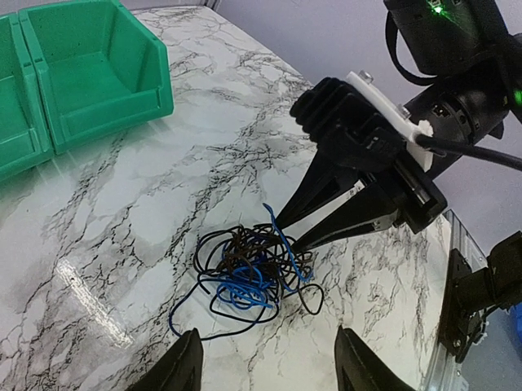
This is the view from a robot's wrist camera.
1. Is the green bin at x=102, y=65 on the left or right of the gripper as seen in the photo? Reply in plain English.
Left, judging by the image.
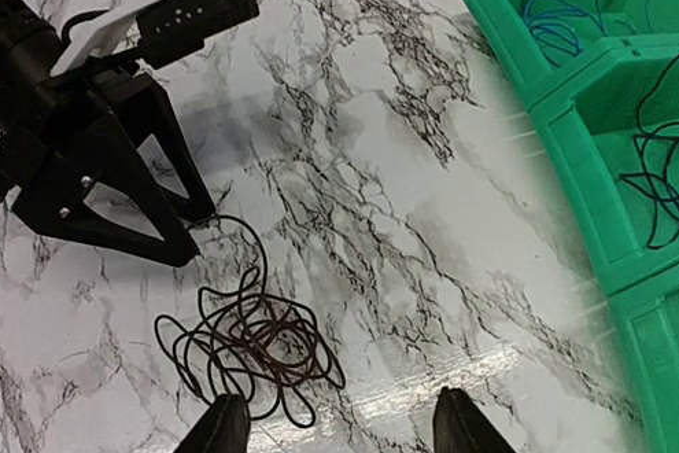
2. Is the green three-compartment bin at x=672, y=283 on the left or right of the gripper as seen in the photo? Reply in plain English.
Right, judging by the image.
